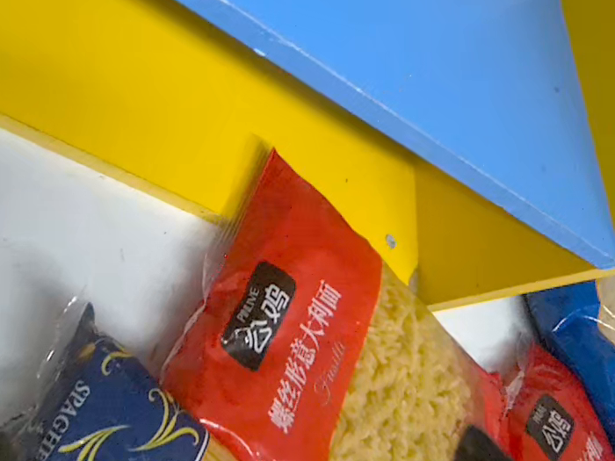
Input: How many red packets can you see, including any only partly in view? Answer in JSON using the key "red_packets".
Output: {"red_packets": 2}
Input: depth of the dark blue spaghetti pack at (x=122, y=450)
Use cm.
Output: Looking through the camera, the dark blue spaghetti pack at (x=122, y=450) is about 23.7 cm away.
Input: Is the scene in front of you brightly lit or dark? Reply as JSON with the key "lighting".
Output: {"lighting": "bright"}
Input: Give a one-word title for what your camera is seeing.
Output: Pasta
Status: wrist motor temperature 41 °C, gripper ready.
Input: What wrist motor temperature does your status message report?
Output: 41 °C
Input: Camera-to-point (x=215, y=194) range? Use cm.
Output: From the viewpoint of this photo, point (x=215, y=194) is 33.7 cm away.
